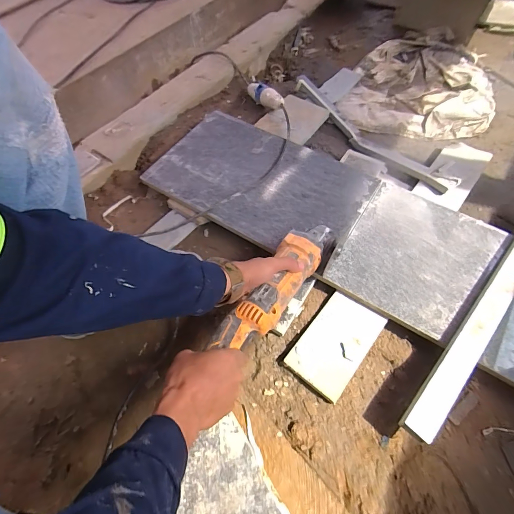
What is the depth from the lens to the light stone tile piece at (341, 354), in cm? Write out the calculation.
Opposite edges: (359, 304), (308, 384)
Physical size parallel to the image plane ≈ 16.7 cm
Size in the image = √((359 − 308)² + (384 − 304)²) = 95 px
Focal length ≈ 320 px
Depth = focal length × physical size / size in the image = 320 × 16.7 / 95 = 56.3 cm
